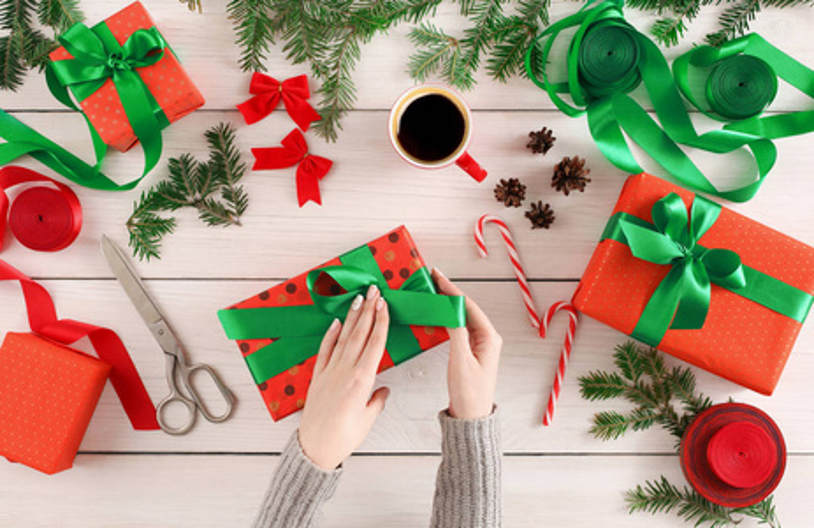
Judging from the image, the small red gift box at x=296, y=293 is about 0.181 m long.
The span of the scissors along its longest direction is 0.202 m.
The straight-line distance between the scissors at x=167, y=347 and the small red gift box at x=296, y=293 is 0.149 m.
